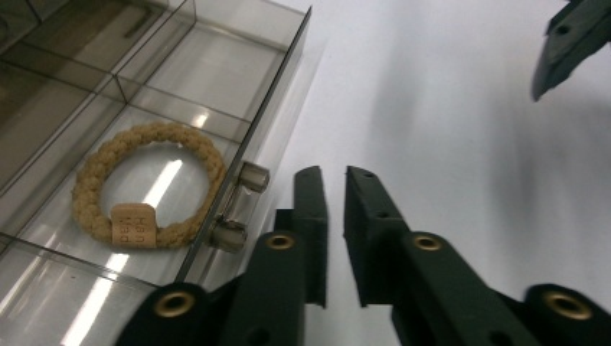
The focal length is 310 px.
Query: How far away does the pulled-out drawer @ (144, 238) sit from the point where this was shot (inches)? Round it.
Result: approximately 4 in
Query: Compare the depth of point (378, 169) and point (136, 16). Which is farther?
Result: point (136, 16)
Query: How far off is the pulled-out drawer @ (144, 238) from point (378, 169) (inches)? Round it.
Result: approximately 4 in
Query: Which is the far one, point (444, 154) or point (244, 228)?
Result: point (444, 154)
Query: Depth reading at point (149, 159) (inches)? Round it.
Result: approximately 5 in
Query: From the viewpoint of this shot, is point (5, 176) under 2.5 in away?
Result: no
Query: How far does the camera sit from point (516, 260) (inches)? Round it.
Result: approximately 6 in
